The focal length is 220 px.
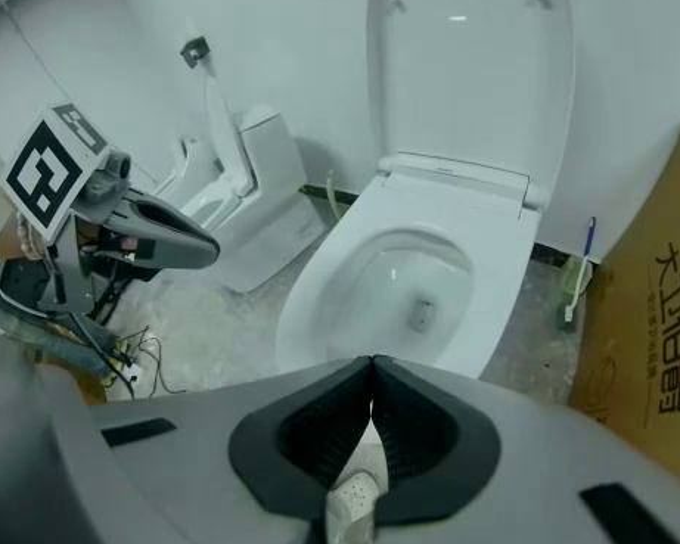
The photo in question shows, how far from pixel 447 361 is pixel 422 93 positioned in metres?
0.477

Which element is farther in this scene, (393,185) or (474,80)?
(393,185)

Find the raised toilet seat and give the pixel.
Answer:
(471, 40)

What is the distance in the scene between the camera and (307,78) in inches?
26.63

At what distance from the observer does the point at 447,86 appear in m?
0.297

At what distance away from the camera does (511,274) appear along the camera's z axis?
0.922 ft

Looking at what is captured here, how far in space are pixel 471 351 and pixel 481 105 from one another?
414 millimetres

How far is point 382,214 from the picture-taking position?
0.438m

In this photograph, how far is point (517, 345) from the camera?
0.569m

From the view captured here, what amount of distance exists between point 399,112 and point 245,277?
896mm

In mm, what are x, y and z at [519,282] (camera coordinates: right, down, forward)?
(264, 22, 268)

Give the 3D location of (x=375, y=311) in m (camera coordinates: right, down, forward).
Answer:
(0.090, 0.105, 0.574)

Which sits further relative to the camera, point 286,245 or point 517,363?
point 286,245

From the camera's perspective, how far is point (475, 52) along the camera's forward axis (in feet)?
0.733

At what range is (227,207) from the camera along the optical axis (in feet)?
2.489

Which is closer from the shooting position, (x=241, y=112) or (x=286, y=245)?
(x=241, y=112)

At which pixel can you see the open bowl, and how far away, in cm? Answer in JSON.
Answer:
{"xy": [332, 292], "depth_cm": 42.0}

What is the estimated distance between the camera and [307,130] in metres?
0.905

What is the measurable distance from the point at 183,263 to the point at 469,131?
0.486 metres
